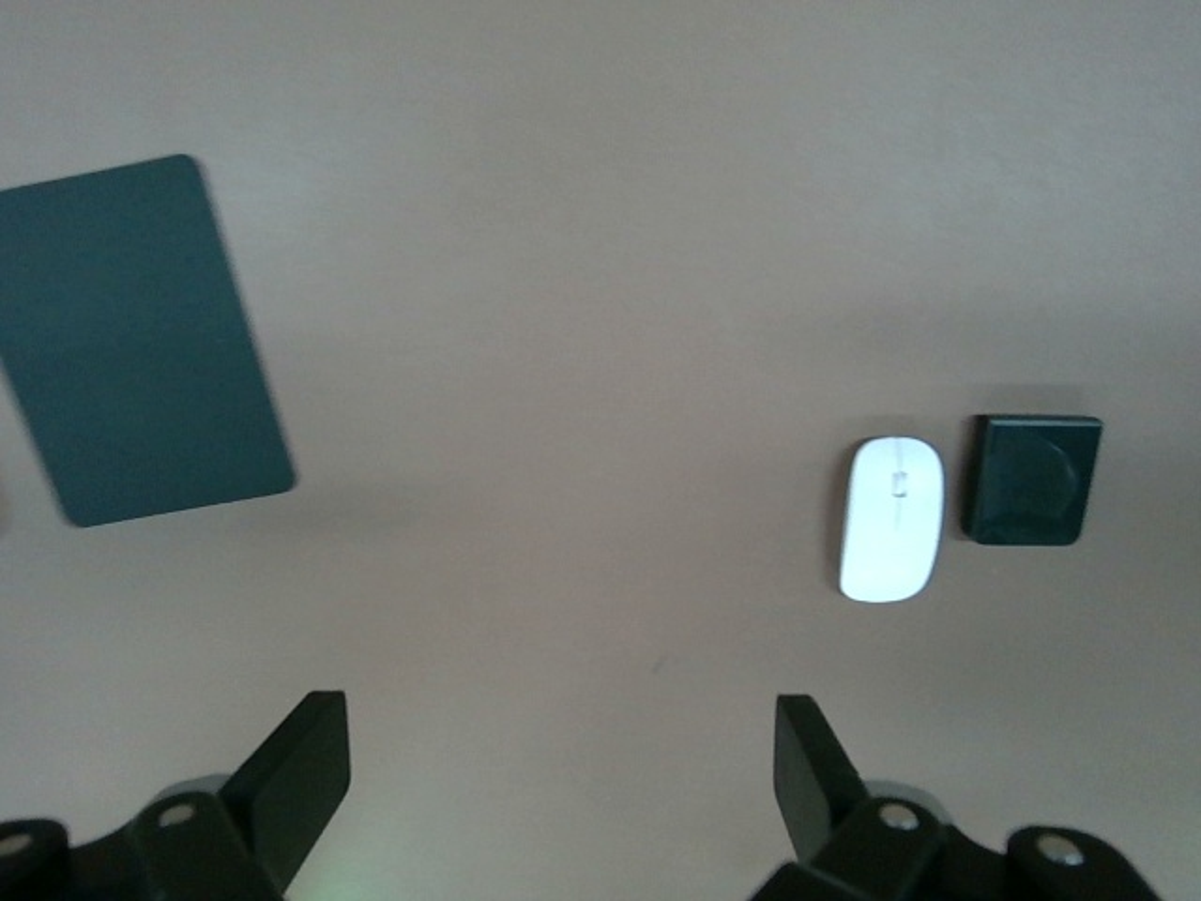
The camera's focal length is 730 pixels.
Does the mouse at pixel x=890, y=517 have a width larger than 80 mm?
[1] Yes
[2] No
2
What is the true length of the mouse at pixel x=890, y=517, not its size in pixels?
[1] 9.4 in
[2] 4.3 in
2
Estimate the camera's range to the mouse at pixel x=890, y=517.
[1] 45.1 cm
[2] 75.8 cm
1
